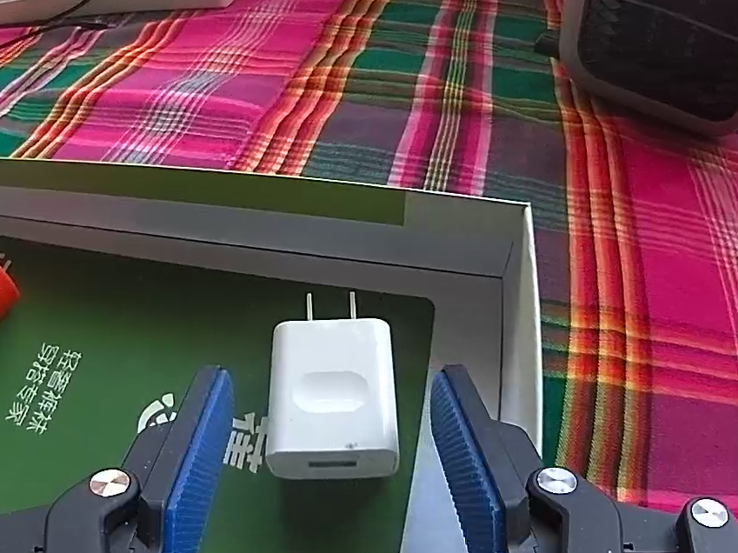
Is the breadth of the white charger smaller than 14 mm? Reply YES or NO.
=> NO
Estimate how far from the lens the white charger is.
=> approximately 128 mm
